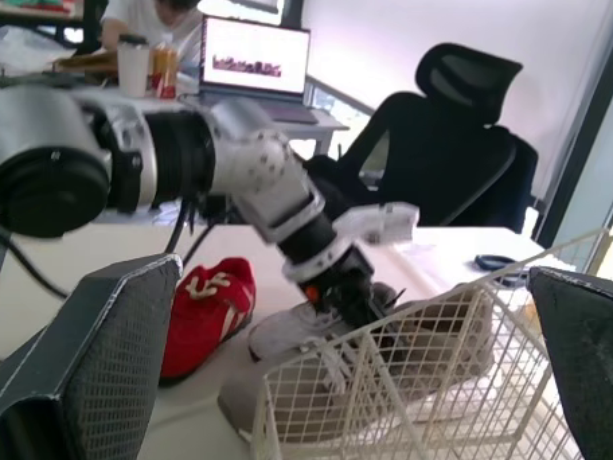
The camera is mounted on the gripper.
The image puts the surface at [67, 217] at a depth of 30 cm.
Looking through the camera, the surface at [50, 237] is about 30 cm away.
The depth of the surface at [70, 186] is 29 cm.
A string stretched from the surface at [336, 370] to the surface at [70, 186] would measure 21 cm.
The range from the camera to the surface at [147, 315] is 9 cm.
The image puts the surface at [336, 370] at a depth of 37 cm.
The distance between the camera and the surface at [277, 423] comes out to 37 cm.
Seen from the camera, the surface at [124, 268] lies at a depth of 8 cm.
